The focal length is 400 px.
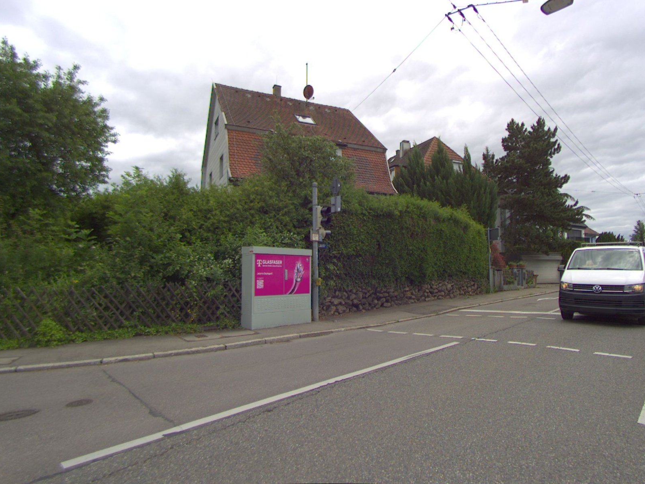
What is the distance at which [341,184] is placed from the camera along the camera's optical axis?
1277cm

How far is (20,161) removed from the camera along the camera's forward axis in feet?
34.5

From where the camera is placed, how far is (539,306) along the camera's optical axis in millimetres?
12453

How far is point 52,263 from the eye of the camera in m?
9.27

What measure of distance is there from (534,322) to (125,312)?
30.4 feet

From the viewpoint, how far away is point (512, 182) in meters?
29.9

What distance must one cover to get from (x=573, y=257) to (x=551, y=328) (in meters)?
4.20

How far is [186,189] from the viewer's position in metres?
12.3

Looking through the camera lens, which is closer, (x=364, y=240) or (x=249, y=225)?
(x=249, y=225)

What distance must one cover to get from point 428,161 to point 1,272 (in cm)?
2362

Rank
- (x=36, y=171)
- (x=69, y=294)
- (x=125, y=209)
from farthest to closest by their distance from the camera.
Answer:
(x=36, y=171) → (x=125, y=209) → (x=69, y=294)

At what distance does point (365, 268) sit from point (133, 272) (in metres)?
7.08

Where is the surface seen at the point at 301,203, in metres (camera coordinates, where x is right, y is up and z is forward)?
(-0.64, 1.13, 12.12)

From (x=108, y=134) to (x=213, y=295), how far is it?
605cm

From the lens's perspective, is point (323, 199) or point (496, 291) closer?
point (323, 199)

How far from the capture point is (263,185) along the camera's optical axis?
11.6 m

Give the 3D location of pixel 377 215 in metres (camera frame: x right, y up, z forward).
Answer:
(1.80, 0.83, 12.97)

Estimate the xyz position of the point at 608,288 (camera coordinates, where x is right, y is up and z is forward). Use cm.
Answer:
(677, -105, 920)

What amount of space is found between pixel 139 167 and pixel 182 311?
16.7 feet

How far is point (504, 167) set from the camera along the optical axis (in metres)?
30.6

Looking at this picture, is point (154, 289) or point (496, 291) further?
point (496, 291)

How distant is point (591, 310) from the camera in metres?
11.0

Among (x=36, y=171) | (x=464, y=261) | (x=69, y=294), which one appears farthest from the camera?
(x=464, y=261)
